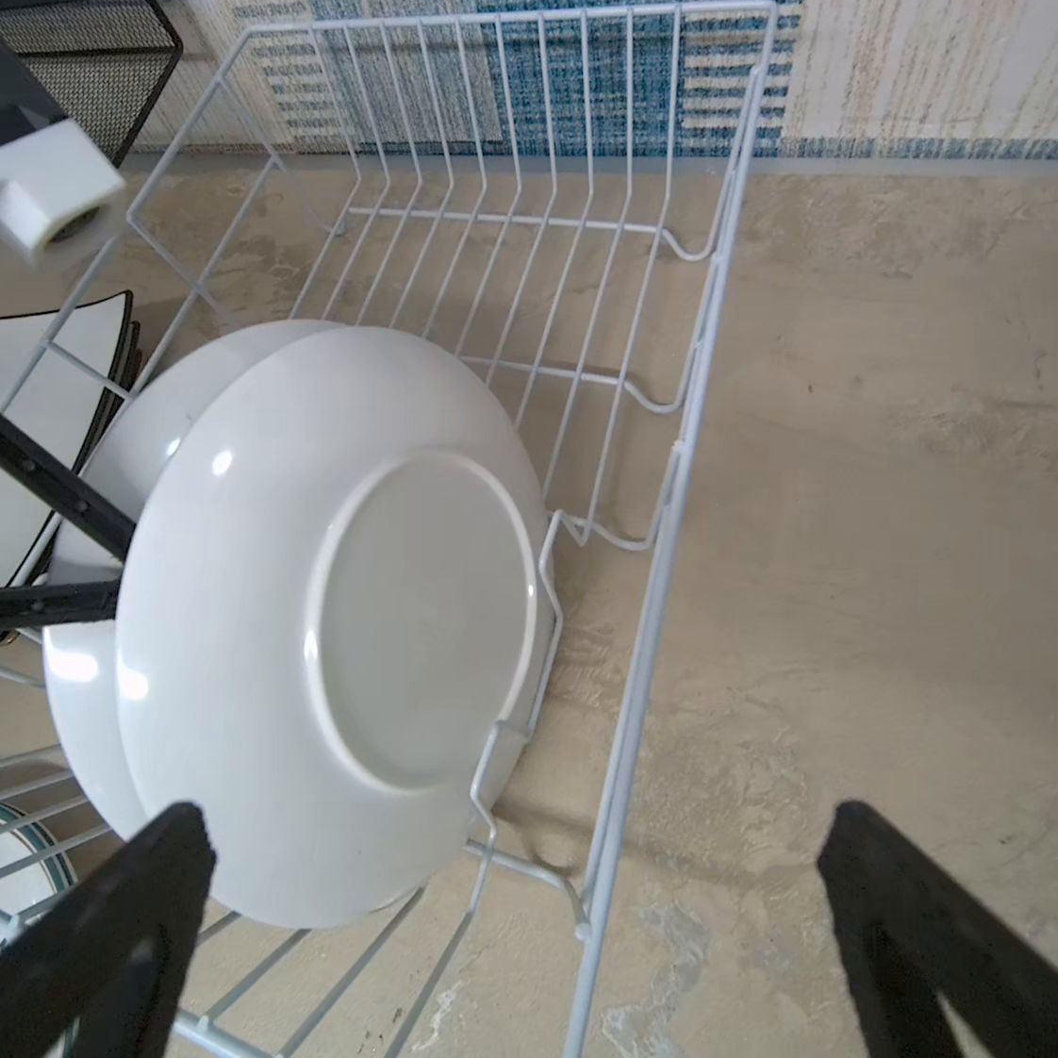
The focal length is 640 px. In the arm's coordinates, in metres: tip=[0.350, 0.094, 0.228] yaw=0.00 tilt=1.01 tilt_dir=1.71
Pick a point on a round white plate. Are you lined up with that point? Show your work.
Round white plate: at (336, 627)
Going straight down, the gripper lands at: (613, 870)
Offset right in the image ≈ -0.067 m
Offset up in the image ≈ 0.057 m
Image right, in the arm's axes = (cos(yaw), sin(yaw)) = (cos(0.00), sin(0.00)) = (1.000, 0.000)
Image up, in the arm's axes = (-sin(yaw), cos(yaw)) = (0.000, 1.000)
Move = offset right * image right + offset up * image up = -0.067 * (1.000, 0.000) + 0.057 * (0.000, 1.000) = (-0.067, 0.057) m
Target = tip + move = (0.350, 0.094) + (-0.067, 0.057) = (0.283, 0.151) m
Length of the move = sqrt((-0.067)^2 + 0.057^2) = 0.088 m
Lined up (within 0.02 m)? 0.088 >= 0.02, so no
